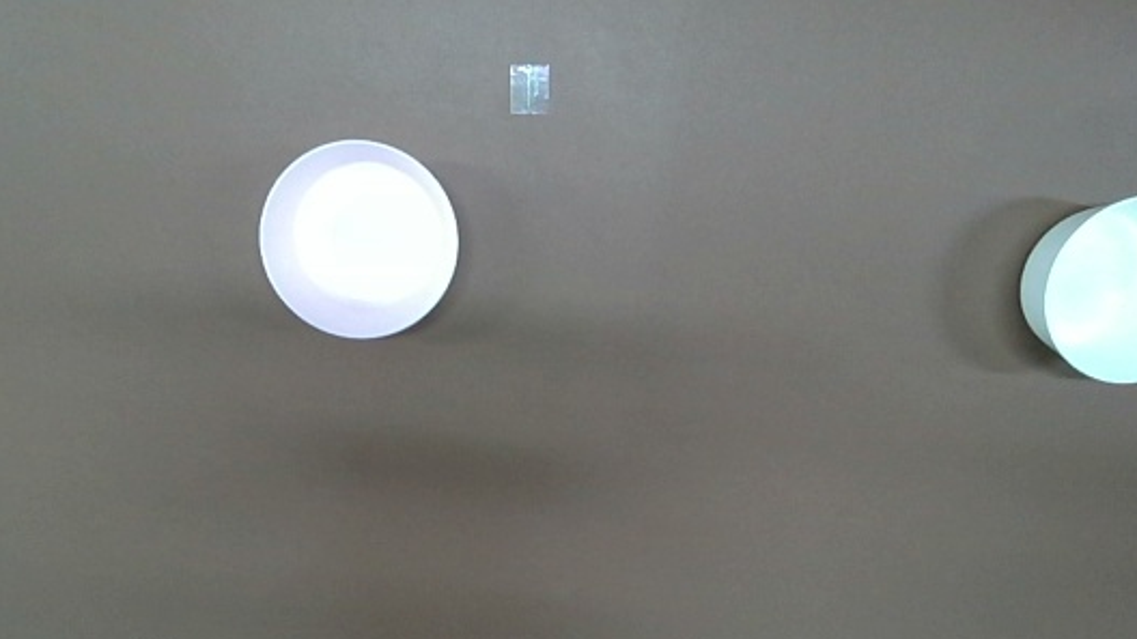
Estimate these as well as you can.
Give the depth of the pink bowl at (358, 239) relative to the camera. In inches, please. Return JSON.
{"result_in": 21.1}
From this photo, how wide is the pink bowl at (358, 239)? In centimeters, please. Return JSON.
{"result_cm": 12.3}
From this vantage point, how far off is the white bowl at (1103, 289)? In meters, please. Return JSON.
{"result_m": 0.527}
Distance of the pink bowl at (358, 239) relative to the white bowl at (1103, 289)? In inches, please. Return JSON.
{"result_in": 18.8}
